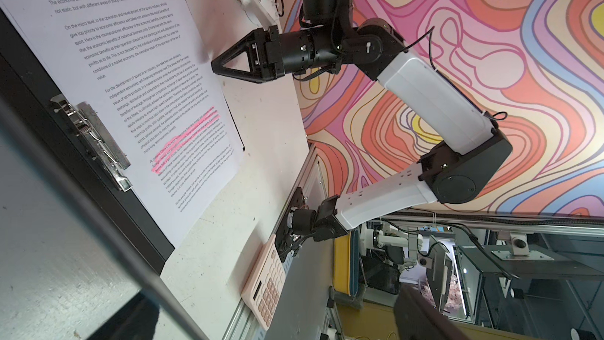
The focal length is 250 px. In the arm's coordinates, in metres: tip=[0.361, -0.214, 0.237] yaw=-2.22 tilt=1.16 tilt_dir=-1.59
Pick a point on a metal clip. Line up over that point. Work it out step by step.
Metal clip: at (112, 162)
Spot straight below the gripper: (19, 247)
Gap right in the picture ≈ 0.067 m
Gap up in the picture ≈ 0.069 m
Picture right, in the arm's axes = (cos(yaw), sin(yaw)) = (cos(-2.22), sin(-2.22)) = (-0.605, -0.797)
Picture up, in the arm's axes = (-sin(yaw), cos(yaw)) = (0.797, -0.605)
Move = gap right × picture right + gap up × picture up = 0.067 × (-0.605, -0.797) + 0.069 × (0.797, -0.605) = (0.014, -0.095) m
Goal = tip + move = (0.361, -0.214) + (0.014, -0.095) = (0.375, -0.309) m
Distance to move = √(0.014² + (-0.095)²) = 0.096 m
Lined up to begin with (within 0.02 m)? 0.096 ≥ 0.02, so no
